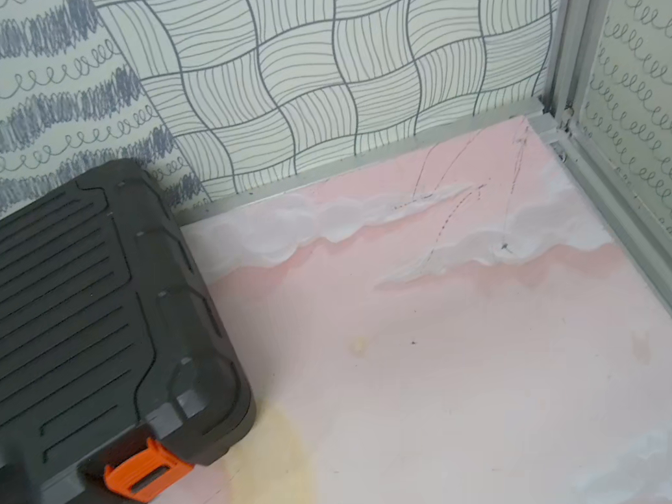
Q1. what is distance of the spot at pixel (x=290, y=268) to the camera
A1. 39.8 cm

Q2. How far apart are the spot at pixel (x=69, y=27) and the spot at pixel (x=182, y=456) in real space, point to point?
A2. 30.8 cm

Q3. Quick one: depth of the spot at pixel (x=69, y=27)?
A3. 35.4 cm

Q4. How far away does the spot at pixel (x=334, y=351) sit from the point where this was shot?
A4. 33.9 cm

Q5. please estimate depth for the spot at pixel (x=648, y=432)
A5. 25.9 cm

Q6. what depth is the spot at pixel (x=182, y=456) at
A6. 26.8 cm

